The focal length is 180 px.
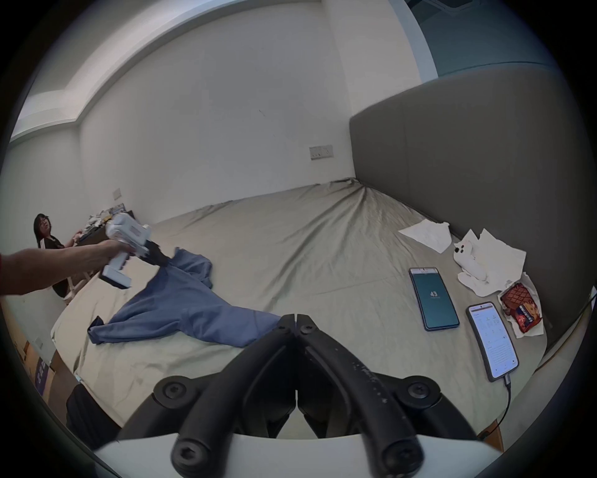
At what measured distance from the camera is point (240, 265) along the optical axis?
1.661 ft

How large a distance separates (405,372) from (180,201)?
1.774 metres

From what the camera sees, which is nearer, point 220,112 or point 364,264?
point 364,264

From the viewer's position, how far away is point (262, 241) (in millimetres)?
626

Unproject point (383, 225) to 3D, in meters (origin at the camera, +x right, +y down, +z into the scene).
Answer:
(0.294, -0.050, 0.565)

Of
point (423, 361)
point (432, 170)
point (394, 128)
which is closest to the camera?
point (423, 361)

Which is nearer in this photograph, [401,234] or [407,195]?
[401,234]

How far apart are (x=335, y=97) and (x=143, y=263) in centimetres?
163.4

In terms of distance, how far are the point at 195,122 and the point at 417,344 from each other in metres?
1.728

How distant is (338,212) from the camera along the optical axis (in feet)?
2.384

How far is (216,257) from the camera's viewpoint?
22.62 inches

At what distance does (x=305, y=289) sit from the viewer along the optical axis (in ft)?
1.229

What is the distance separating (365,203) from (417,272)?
1.651ft

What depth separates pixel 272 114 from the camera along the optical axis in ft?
3.573

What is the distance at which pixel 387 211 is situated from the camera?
2.184 ft

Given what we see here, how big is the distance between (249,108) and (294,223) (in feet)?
3.426

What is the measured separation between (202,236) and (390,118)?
1.032 m

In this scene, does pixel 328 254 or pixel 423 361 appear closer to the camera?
pixel 423 361

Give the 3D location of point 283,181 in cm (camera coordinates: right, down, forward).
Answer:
(-11.8, -45.7, 133.3)

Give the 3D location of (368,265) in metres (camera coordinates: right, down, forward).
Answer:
(0.170, 0.063, 0.402)

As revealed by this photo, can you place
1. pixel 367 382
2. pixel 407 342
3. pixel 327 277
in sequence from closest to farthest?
pixel 367 382 → pixel 407 342 → pixel 327 277

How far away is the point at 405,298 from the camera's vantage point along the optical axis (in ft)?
0.955

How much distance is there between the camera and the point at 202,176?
1.264 metres
